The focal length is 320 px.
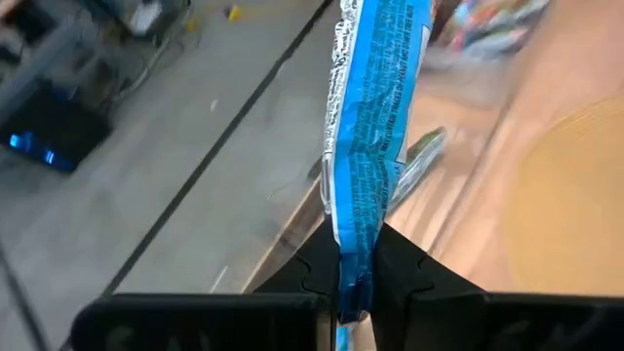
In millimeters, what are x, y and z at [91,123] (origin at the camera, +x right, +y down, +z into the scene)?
(-1658, -410, 2313)

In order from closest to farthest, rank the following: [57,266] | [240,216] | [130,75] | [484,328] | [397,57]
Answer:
1. [484,328]
2. [397,57]
3. [240,216]
4. [57,266]
5. [130,75]

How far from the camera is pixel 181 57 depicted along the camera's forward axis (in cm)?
263.4

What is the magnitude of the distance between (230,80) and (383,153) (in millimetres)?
2307

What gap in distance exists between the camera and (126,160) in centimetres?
216.7

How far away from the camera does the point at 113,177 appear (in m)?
2.116

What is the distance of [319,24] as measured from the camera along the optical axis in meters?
2.174

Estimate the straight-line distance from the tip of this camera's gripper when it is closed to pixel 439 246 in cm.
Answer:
29.5

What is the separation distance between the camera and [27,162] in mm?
2365

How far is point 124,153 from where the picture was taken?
2.217 meters

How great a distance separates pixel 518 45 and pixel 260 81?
1827 millimetres

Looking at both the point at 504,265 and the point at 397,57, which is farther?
the point at 504,265

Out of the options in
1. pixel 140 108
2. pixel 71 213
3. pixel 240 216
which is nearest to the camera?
pixel 240 216

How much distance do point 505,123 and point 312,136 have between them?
51.77 inches

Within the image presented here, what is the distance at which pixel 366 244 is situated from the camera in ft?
0.269

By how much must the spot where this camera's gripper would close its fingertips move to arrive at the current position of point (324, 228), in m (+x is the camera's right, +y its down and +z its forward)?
(-0.007, -0.004, -0.015)

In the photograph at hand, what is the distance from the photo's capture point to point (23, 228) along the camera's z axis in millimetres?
2178

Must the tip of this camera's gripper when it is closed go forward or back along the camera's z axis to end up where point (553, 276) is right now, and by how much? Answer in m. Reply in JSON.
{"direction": "forward", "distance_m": 0.202}

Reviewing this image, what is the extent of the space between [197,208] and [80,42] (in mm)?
2027

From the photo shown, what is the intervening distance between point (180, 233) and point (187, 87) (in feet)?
4.020

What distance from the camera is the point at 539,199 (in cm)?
34.8

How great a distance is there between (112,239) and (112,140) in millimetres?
898

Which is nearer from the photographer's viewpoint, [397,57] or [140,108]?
[397,57]

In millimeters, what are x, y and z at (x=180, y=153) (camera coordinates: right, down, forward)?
(-852, -160, 1999)

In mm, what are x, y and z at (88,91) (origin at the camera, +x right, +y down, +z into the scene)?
(-1958, -756, 2695)

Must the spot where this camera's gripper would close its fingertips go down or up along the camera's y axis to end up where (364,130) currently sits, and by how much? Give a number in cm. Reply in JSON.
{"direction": "up", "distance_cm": 3.4}

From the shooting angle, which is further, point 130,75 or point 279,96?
point 130,75
